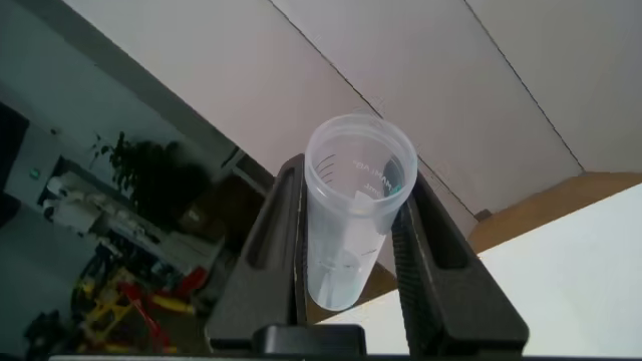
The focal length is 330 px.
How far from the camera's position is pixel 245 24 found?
0.969 meters

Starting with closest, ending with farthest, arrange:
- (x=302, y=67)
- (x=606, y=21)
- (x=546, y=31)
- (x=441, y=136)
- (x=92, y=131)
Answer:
(x=606, y=21), (x=546, y=31), (x=302, y=67), (x=441, y=136), (x=92, y=131)

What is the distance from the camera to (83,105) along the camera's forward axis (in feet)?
11.996

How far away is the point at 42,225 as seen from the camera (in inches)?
153.05

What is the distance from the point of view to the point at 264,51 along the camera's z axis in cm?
99.8

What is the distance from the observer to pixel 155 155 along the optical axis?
3.942 metres

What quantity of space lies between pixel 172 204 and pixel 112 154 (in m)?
0.962

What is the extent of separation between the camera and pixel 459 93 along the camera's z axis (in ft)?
3.414

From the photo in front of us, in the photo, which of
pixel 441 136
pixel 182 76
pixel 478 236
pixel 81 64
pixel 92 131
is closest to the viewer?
pixel 182 76

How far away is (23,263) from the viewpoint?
392.7 cm

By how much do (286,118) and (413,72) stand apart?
0.433 meters

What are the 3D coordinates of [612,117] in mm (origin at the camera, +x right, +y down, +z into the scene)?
(836, -174, 903)

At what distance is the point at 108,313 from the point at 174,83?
3.117 metres

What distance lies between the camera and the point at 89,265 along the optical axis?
3.556 meters

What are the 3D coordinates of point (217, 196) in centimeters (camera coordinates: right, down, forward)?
(-109.3, 18.5, 361.9)

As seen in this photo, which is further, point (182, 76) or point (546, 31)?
point (182, 76)

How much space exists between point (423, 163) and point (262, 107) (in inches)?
24.92

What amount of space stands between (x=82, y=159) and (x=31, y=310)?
2033 millimetres

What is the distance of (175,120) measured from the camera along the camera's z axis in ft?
12.885

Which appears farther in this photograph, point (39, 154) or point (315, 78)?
point (39, 154)

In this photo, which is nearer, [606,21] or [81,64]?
[606,21]

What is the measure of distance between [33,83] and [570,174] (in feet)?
15.762

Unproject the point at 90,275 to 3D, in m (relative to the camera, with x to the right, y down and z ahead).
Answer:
(-2.473, 1.057, 3.541)
